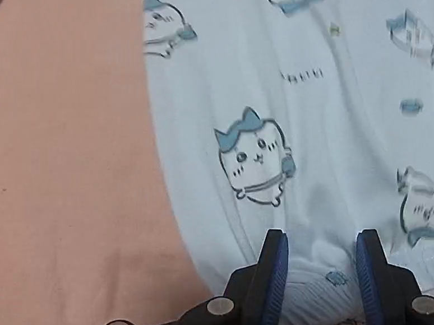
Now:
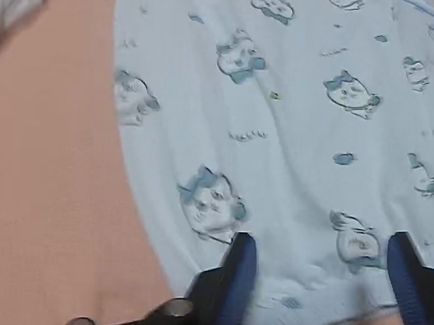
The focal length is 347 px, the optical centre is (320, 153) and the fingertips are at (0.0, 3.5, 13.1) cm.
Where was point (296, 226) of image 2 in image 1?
[354, 184]
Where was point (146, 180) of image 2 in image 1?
[177, 123]
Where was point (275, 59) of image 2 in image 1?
out of view
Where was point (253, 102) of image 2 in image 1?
[307, 37]
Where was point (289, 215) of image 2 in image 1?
[347, 170]
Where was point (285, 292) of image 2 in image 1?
[333, 266]
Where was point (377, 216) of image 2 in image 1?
out of view
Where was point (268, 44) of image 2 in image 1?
out of view
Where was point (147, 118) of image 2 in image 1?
[181, 51]
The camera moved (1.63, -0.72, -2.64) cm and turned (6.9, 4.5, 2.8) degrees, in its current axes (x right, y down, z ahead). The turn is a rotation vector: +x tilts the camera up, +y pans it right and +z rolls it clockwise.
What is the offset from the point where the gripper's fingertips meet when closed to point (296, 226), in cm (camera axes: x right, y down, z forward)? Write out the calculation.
Same point in image 1: (354, 184)
Lens distortion: small
With the camera's turn undone = (354, 184) rotated by (-6.9, -4.5, -2.8) degrees = (330, 225)
Shift in x = 330 − 296 = 34 px
Pixels from centre = 330 − 320 = 10 px
Depth = (focal length × move right − pixels from centre × move ahead) / shift = (347 × 1.63 − 10 × (-2.64)) / 34 = (565.61 − (-26.4)) / 34 = 592.01 / 34 = 17.4 cm
Right of the camera = (x − centre x) × depth / focal length = (296 − 320) × 17.4 / 347 = -1.2 cm
Down from the camera = (y − centre y) × depth / focal length = (226 − 153) × 17.4 / 347 = 3.7 cm
Offset = (right, down, depth) − fingertips = (-1.2, 3.7, 17.4) − (0.0, 3.5, 13.1) = (-1.2, 0.2, 4.3) cm
Is that point where the fingertips would close? no
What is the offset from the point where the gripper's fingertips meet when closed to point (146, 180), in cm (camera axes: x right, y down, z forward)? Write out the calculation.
Same point in image 1: (177, 123)
Lens distortion: too large to triangulate
Estimated depth ≈ 14.9 cm
Right of the camera ≈ -8.2 cm
Down from the camera ≈ 1.3 cm
Offset = (right, down, depth) − fingertips = (-8.2, 1.3, 14.9) − (0.0, 3.5, 13.1) = (-8.2, -2.2, 1.8) cm
Is that point where the fingertips would close? no
